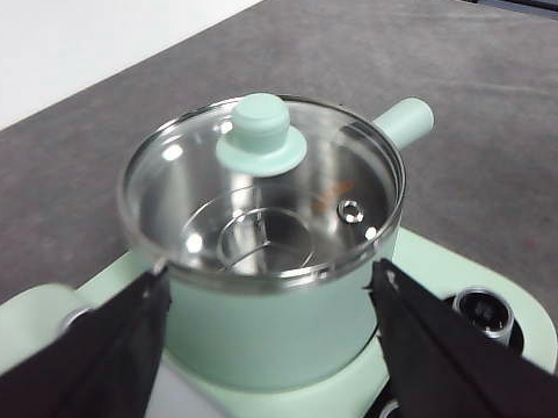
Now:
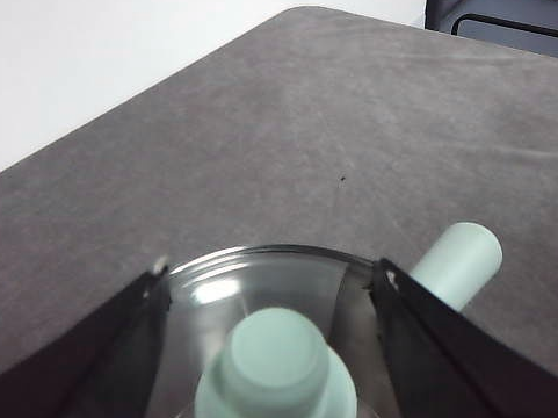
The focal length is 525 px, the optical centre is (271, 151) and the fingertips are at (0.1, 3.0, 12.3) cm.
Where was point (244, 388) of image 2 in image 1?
[241, 121]
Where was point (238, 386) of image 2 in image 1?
[239, 124]
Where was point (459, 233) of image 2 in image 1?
[406, 105]
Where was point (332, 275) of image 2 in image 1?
[308, 116]
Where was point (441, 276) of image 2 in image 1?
[387, 126]
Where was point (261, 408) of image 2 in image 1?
[250, 131]
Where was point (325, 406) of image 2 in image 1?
[287, 145]
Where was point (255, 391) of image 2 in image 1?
[247, 121]
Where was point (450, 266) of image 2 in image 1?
[394, 121]
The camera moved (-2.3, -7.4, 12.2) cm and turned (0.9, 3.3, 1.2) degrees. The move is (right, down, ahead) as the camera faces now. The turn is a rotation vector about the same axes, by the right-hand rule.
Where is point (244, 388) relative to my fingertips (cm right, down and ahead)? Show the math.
Match in image 1: (241, 121)
Lens distortion: small
Without the rotation = (241, 121) rotated by (-0.9, -3.3, -1.2) degrees = (210, 130)
Shift in y = 130 - 388 = -258 px
Pixels from centre = 130 - 151 = -21 px
Depth = (focal length * move down - pixels from centre * move ahead) / shift = (525 * (-7.4) - (-21) * 12.2) / (-258) = (-3885 - (-256.2)) / (-258) = -3628.8 / (-258) = 14.1 cm
Right of the camera = (x - centre x) * depth / focal length = (244 - 271) * 14.1 / 525 = -0.7 cm
Down from the camera = (y - centre y) * depth / focal length = (388 - 151) * 14.1 / 525 = 6.4 cm
Offset = (right, down, depth) - fingertips = (-0.7, 6.4, 14.1) - (0.1, 3.0, 12.3) = (-0.8, 3.4, 1.8) cm
Would closing now pinch that exact spot? no
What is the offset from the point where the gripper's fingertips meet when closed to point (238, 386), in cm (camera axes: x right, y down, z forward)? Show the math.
Match in image 1: (239, 124)
Lens distortion: small
Without the rotation = (239, 124) rotated by (-0.9, -3.3, -1.2) degrees = (208, 133)
Shift in y = 133 - 386 = -253 px
Pixels from centre = 133 - 151 = -18 px
Depth = (focal length * move down - pixels from centre * move ahead) / shift = (525 * (-7.4) - (-18) * 12.2) / (-253) = (-3885 - (-219.6)) / (-253) = -3665.4 / (-253) = 14.5 cm
Right of the camera = (x - centre x) * depth / focal length = (238 - 271) * 14.5 / 525 = -0.9 cm
Down from the camera = (y - centre y) * depth / focal length = (386 - 151) * 14.5 / 525 = 6.5 cm
Offset = (right, down, depth) - fingertips = (-0.9, 6.5, 14.5) - (0.1, 3.0, 12.3) = (-1.0, 3.5, 2.2) cm
Would closing now pinch that exact spot? no
